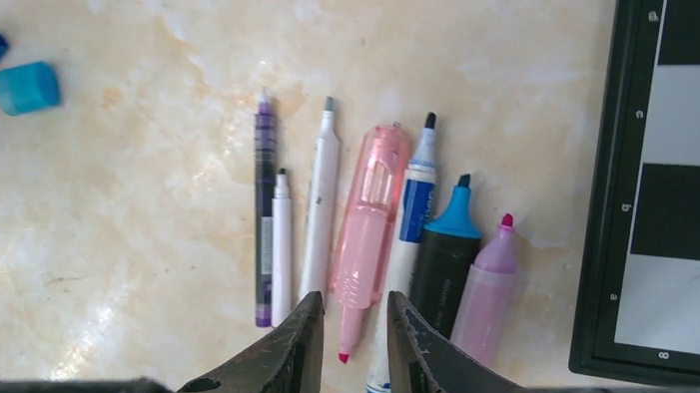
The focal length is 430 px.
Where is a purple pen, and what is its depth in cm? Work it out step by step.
Location: (266, 119)
Opposite edges: (265, 89), (265, 326)
Apparent size = 326 - 89 = 237 px
Physical size: about 12.4 cm
Depth = focal length * physical size / apparent size = 430 * 12.4 / 237 = 22.5 cm
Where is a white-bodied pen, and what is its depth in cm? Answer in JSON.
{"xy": [418, 182], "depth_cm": 19.4}
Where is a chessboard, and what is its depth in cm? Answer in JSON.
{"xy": [683, 321], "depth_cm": 16.6}
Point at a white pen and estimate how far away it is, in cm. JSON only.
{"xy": [281, 278], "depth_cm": 22.2}
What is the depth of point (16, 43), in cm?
26.2
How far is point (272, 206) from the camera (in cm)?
22.3
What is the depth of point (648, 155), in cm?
16.3
